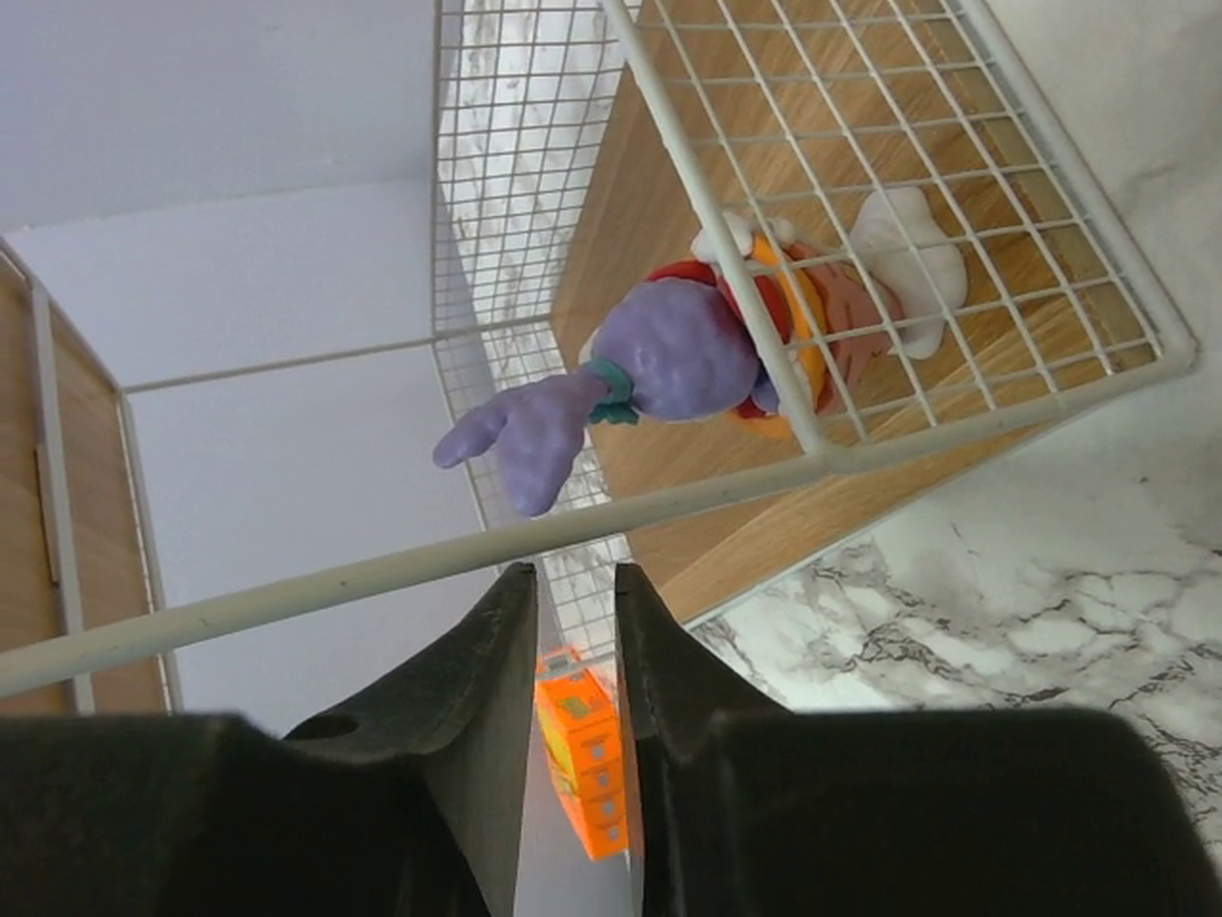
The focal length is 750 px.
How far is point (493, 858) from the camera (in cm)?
9.6
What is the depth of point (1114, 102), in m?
0.133
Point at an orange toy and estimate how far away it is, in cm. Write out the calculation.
Location: (579, 721)
Opposite edges: (569, 676), (608, 855)
Apparent span = sqrt((608 - 569)^2 + (855 - 676)^2) = 183 px
Physical span: about 14.7 cm
Depth = focal length * physical span / apparent span = 750 * 14.7 / 183 = 60.2 cm
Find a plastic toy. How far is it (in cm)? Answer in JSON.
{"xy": [673, 358], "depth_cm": 14.4}
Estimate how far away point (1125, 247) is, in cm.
13.4
